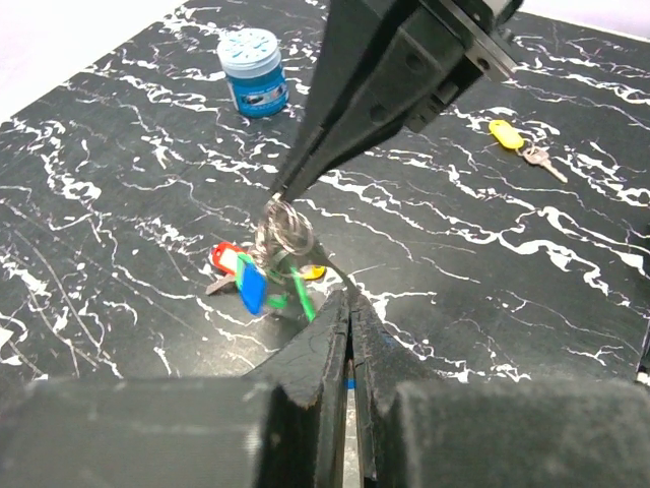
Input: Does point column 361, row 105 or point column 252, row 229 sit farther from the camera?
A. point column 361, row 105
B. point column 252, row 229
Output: B
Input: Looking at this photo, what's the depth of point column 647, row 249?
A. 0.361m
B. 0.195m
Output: A
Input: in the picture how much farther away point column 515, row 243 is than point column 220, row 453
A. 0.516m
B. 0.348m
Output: B
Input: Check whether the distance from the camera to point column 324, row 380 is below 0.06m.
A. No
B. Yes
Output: A
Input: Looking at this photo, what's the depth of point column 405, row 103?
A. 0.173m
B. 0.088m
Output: A
